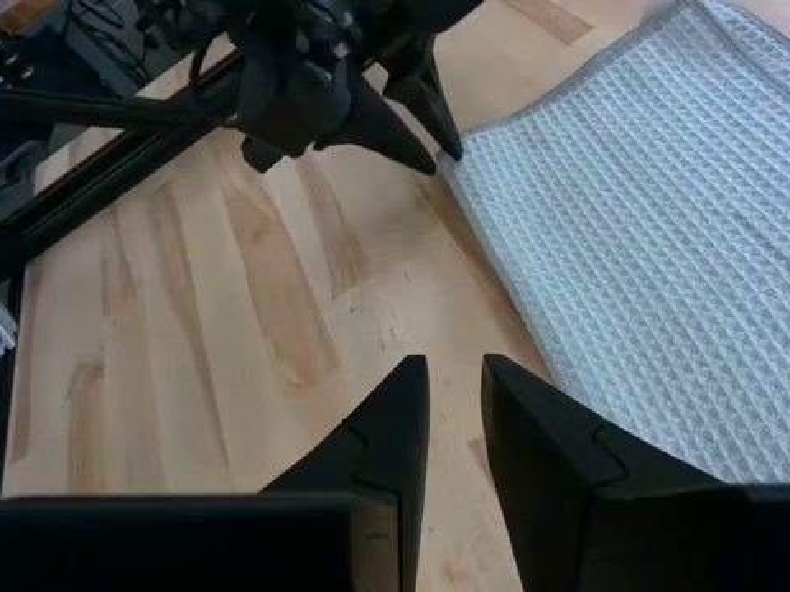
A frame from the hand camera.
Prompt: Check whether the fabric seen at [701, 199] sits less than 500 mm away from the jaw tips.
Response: Yes.

